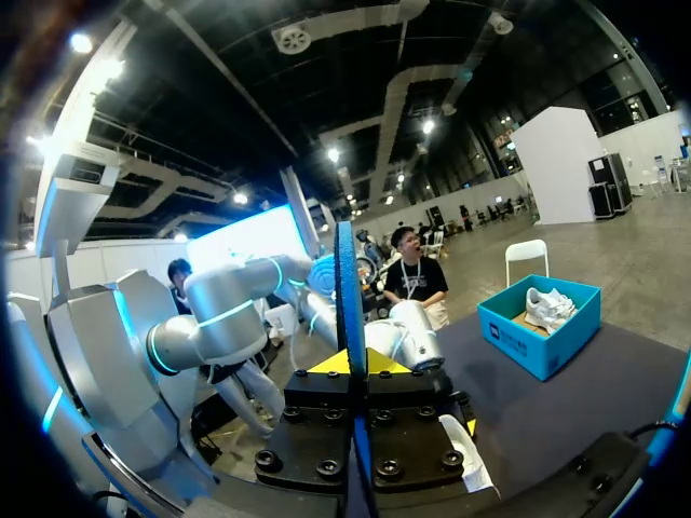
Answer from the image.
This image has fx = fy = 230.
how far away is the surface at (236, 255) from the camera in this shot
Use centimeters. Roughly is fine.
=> Roughly 174cm
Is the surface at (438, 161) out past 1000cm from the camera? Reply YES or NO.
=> NO
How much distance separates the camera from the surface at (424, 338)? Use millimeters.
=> Roughly 504mm
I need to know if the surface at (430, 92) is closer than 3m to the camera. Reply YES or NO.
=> NO
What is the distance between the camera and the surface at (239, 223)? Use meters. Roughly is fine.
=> Roughly 1.73m
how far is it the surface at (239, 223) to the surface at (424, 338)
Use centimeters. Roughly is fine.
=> Roughly 179cm
